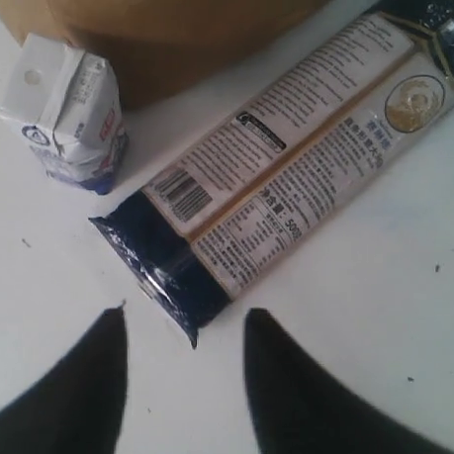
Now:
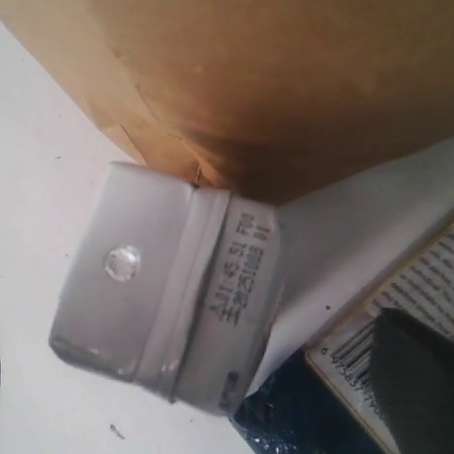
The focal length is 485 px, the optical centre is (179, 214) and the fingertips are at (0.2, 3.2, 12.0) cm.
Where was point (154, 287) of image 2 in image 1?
[47, 87]
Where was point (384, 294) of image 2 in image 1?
[187, 156]
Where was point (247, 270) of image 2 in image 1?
[90, 82]
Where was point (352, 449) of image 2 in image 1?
[158, 230]
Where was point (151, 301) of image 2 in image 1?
[46, 93]
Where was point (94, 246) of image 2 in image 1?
[19, 70]
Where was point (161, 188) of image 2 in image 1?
[53, 44]
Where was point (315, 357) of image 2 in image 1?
[146, 188]
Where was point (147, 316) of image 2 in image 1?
[44, 99]
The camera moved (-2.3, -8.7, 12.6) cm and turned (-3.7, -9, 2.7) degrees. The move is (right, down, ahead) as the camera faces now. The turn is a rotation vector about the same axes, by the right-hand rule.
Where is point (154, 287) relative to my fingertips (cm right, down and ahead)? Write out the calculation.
Same point in image 1: (47, 87)
Lens distortion: small
Corrected for the turn = (47, 87) rotated by (3.7, 9, -2.7) degrees = (118, 62)
Disparity in y = 62 - 287 = -225 px
Pixels from centre = 62 - 214 = -152 px
Depth = (focal length × move down - pixels from centre × move ahead) / disparity = (485 × (-8.7) - (-152) × 12.6) / (-225) = (-4219.5 - (-1915.2)) / (-225) = -2304.3 / (-225) = 10.2 cm
Right of the camera = (x - centre x) × depth / focal length = (154 - 179) × 10.2 / 485 = -0.5 cm
Down from the camera = (y - centre y) × depth / focal length = (287 - 214) × 10.2 / 485 = 1.5 cm
Offset = (right, down, depth) - fingertips = (-0.5, 1.5, 10.2) - (0.2, 3.2, 12.0) = (-0.7, -1.7, -1.8) cm
If I closed now, would that point be between the fingertips? no
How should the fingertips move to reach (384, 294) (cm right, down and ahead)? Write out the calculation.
Same point in image 1: (187, 156)
Lens distortion: small
Corrected for the turn = (187, 156) rotated by (3.7, 9, -2.7) degrees = (261, 121)
Disparity in y = 121 - 294 = -173 px
Pixels from centre = 121 - 214 = -93 px
Depth = (focal length × move down - pixels from centre × move ahead) / disparity = (485 × (-8.7) - (-93) × 12.6) / (-173) = (-4219.5 - (-1171.8)) / (-173) = -3047.7 / (-173) = 17.6 cm
Right of the camera = (x - centre x) × depth / focal length = (384 - 179) × 17.6 / 485 = 7.4 cm
Down from the camera = (y - centre y) × depth / focal length = (294 - 214) × 17.6 / 485 = 2.9 cm
Offset = (right, down, depth) - fingertips = (7.4, 2.9, 17.6) - (0.2, 3.2, 12.0) = (7.2, -0.3, 5.6) cm
If I closed now, would that point be between the fingertips? no
